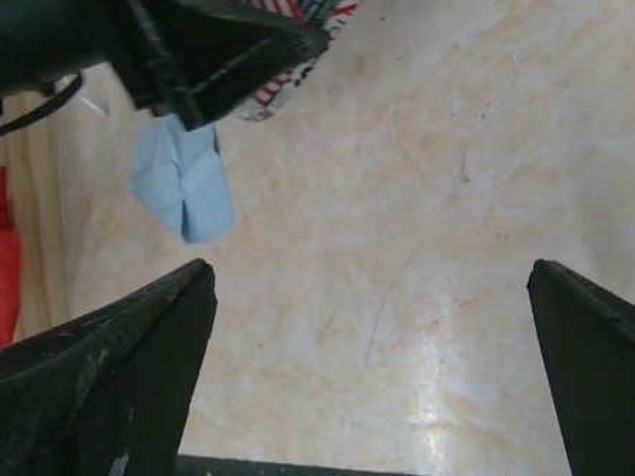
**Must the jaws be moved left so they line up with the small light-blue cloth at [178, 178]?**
Yes.

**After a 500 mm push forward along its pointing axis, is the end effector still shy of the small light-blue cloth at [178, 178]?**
No.

